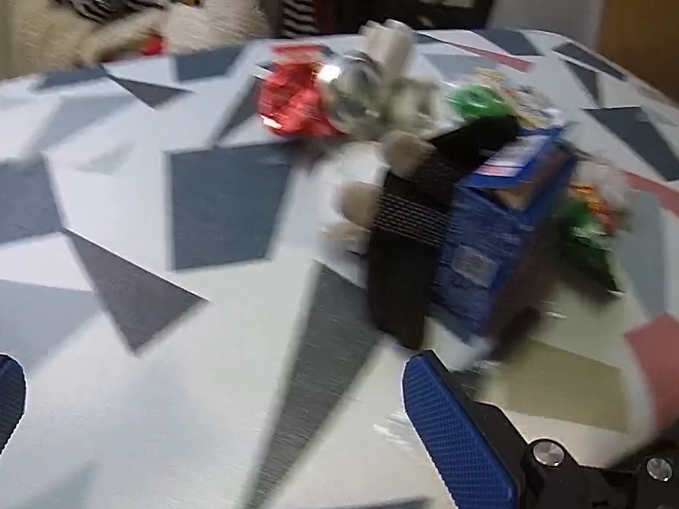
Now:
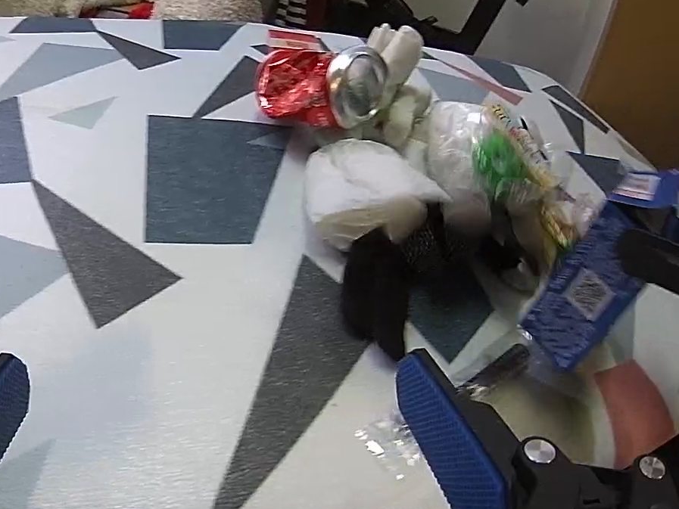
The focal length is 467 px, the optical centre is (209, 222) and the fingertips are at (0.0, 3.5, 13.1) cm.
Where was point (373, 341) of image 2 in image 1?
[391, 335]
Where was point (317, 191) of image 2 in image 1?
[324, 201]
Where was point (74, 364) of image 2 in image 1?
[114, 390]
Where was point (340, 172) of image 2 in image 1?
[344, 178]
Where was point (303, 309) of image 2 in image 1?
[320, 313]
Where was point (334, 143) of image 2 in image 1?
[339, 149]
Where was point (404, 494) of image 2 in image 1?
[425, 479]
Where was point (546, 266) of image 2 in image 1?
[564, 232]
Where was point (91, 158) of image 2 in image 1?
[115, 201]
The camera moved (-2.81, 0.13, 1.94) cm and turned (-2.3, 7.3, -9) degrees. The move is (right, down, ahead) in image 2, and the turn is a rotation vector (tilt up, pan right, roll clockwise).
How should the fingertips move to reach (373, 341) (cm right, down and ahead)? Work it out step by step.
Same point in image 1: (391, 335)
Lens distortion: significant, but it mostly cancels in the depth
Corrected for the turn = (391, 335) rotated by (2.3, -7.3, 9) degrees = (307, 333)
Parallax in x = 307 - 373 = -66 px
Pixels from centre = 307 - 209 = 98 px
Depth = (focal length * move right - pixels from centre * move ahead) / parallax = (467 * (-2.81) - 98 * 1.94) / (-66) = (-1312.27 - 190.12) / (-66) = -1502.39 / (-66) = 22.8 cm
Right of the camera: about 8.5 cm
Down from the camera: about 6.2 cm
Offset = (right, down, depth) - fingertips = (8.5, 6.2, 22.8) - (0.0, 3.5, 13.1) = (8.5, 2.7, 9.7) cm
If I closed now, would that point be between the fingertips? no
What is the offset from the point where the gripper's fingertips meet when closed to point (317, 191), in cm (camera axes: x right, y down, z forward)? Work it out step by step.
Same point in image 1: (324, 201)
Lens distortion: small
Corrected for the turn = (324, 201) rotated by (2.3, -7.3, 9) degrees = (266, 196)
Parallax in x = 266 - 317 = -51 px
Pixels from centre = 266 - 209 = 57 px
Depth = (focal length * move right - pixels from centre * move ahead) / parallax = (467 * (-2.81) - 57 * 1.94) / (-51) = (-1312.27 - 110.58) / (-51) = -1422.85 / (-51) = 27.9 cm
Right of the camera: about 6.6 cm
Down from the camera: about -1.9 cm
Offset = (right, down, depth) - fingertips = (6.6, -1.9, 27.9) - (0.0, 3.5, 13.1) = (6.6, -5.4, 14.8) cm
If I closed now, would that point be between the fingertips? no
